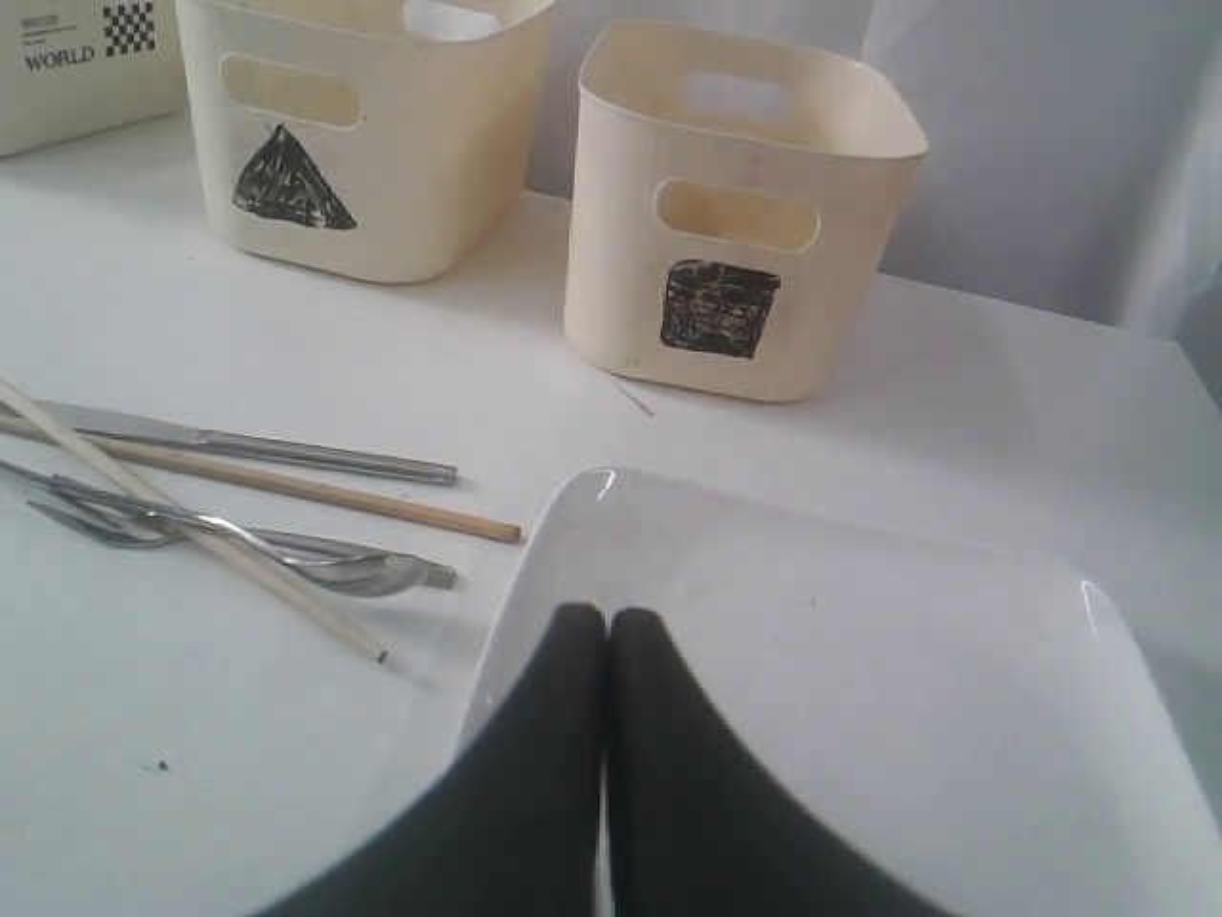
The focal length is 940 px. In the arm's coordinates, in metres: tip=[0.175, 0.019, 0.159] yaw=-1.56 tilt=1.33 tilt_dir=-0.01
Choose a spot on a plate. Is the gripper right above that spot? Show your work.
Plate: pixel (860, 688)
Spot straight below the gripper: below the image
Error right in the image ~ 0.116 m
Error up in the image ~ 0.154 m
Image right, in the arm's axes = (cos(yaw), sin(yaw)) = (cos(-1.56), sin(-1.56)) = (0.011, -1.000)
Image up, in the arm's axes = (-sin(yaw), cos(yaw)) = (1.000, 0.011)
Move = error right * image right + error up * image up = 0.116 * (0.011, -1.000) + 0.154 * (1.000, 0.011) = (0.155, -0.114) m
New position = tip + move = (0.175, 0.019) + (0.155, -0.114) = (0.330, -0.095) m
Length of the move = sqrt(0.155**2 + (-0.114)**2) = 0.192 m
Lined up (within 0.02 m)? 0.192 >= 0.02, so no
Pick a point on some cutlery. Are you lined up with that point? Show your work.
Cutlery: pixel (256, 470)
Spot straight below the gripper: below the image
Error right in the image ~ -0.132 m
Error up in the image ~ 0.244 m
Image right, in the arm's axes = (cos(yaw), sin(yaw)) = (cos(-1.56), sin(-1.56)) = (0.011, -1.000)
Image up, in the arm's axes = (-sin(yaw), cos(yaw)) = (1.000, 0.011)
Move = error right * image right + error up * image up = -0.132 * (0.011, -1.000) + 0.244 * (1.000, 0.011) = (0.243, 0.135) m
New position = tip + move = (0.175, 0.019) + (0.243, 0.135) = (0.418, 0.154) m
Length of the move = sqrt(0.243**2 + 0.135**2) = 0.278 m
Lined up (within 0.02 m)? 0.278 >= 0.02, so no
